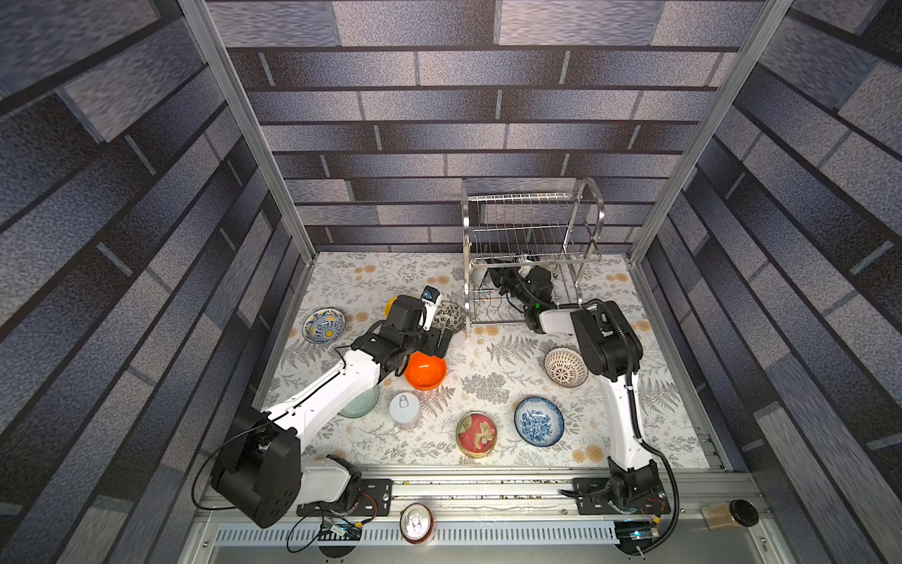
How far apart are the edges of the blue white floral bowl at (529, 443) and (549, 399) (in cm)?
11.6
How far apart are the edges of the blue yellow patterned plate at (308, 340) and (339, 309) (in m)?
0.124
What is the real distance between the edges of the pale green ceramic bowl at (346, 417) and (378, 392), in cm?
9.5
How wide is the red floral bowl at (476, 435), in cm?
10.1
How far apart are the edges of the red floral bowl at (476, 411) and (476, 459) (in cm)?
10.5
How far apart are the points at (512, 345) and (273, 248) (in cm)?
78.4
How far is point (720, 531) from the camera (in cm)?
71.0
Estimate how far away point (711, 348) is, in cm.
90.6
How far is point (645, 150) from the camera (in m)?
0.975
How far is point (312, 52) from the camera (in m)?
0.783
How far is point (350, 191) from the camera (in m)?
1.068
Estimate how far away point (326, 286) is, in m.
1.147
